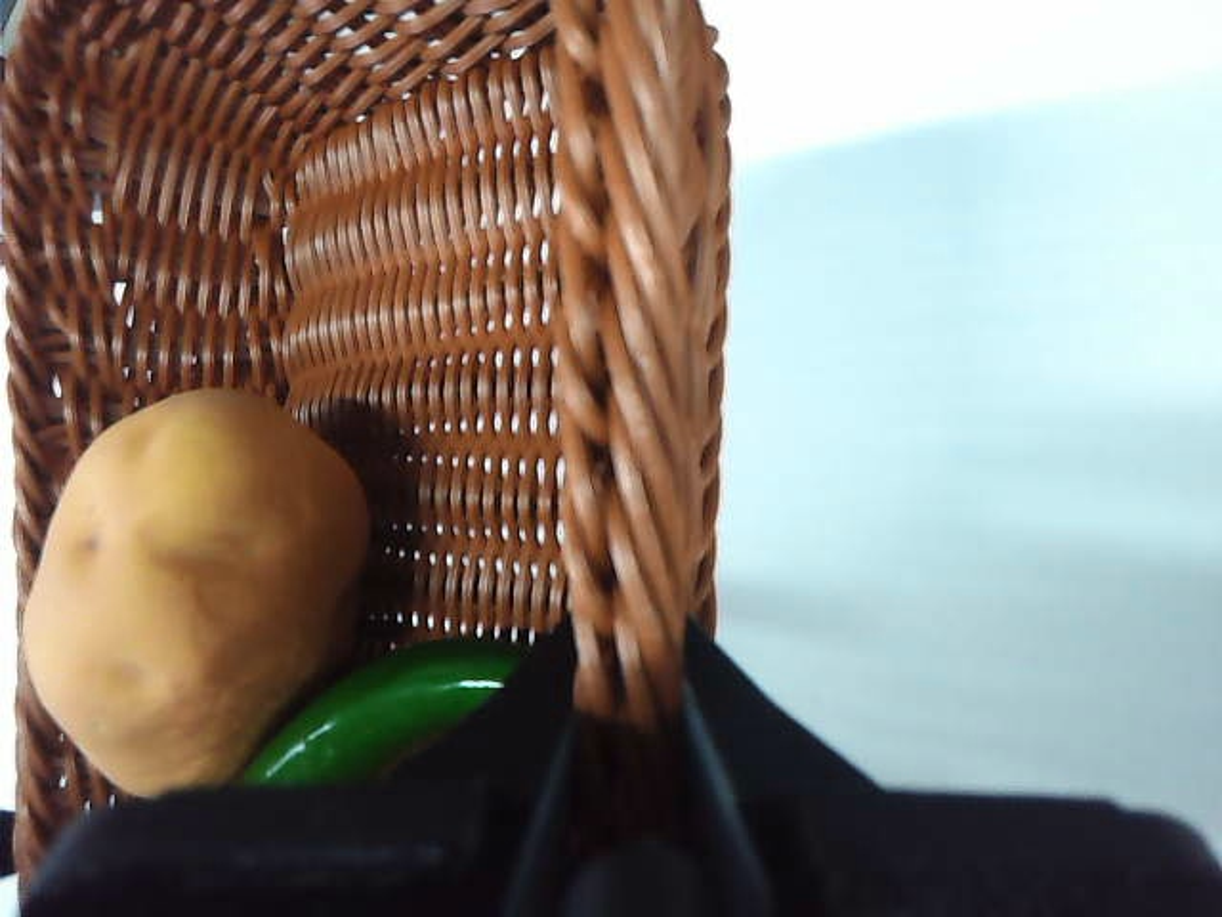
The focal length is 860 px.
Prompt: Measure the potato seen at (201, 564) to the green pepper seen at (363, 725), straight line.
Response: 4.3 centimeters

